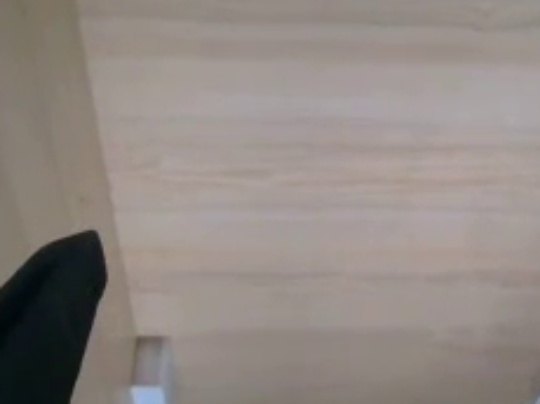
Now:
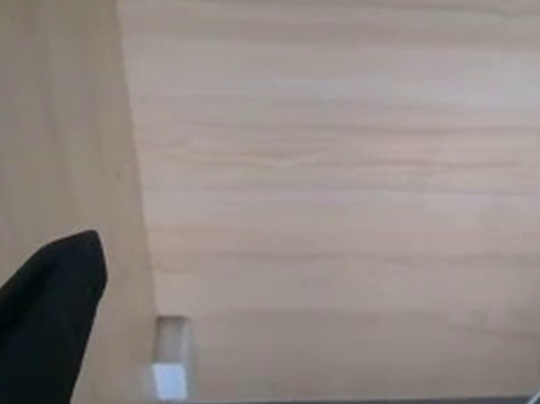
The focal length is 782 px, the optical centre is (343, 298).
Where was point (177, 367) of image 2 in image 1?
[155, 389]
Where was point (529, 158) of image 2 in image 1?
[512, 175]
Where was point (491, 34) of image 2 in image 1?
[468, 49]
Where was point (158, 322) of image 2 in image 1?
[136, 343]
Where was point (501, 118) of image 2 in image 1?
[481, 135]
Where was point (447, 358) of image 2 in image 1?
[435, 376]
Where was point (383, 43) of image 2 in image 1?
[356, 60]
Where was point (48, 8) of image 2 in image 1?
out of view
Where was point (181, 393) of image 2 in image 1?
out of view
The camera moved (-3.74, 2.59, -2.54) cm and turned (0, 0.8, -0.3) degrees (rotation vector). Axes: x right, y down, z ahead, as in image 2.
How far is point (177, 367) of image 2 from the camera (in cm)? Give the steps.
Same point in image 1: (155, 389)
Lens distortion: small
With the camera's turn undone = (155, 389) rotated by (0, -0.8, 0.3) degrees = (143, 388)
Parallax in x = 143 - 177 = -34 px
Pixels from centre = 143 - 343 = -200 px
Depth = (focal length * move right - pixels from centre * move ahead) / parallax = (782 * (-3.74) - (-200) * (-2.54)) / (-34) = (-2924.68 - 508) / (-34) = -3432.68 / (-34) = 101.0 cm
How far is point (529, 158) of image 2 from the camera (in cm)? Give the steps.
Same point in image 1: (512, 175)
Lens distortion: small
With the camera's turn undone = (512, 175) rotated by (0, -0.8, 0.3) degrees = (501, 176)
Parallax in x = 501 - 529 = -28 px
Pixels from centre = 501 - 343 = 158 px
Depth = (focal length * move right - pixels from centre * move ahead) / parallax = (782 * (-3.74) - 158 * (-2.54)) / (-28) = (-2924.68 - (-401.32)) / (-28) = -2523.36 / (-28) = 90.1 cm
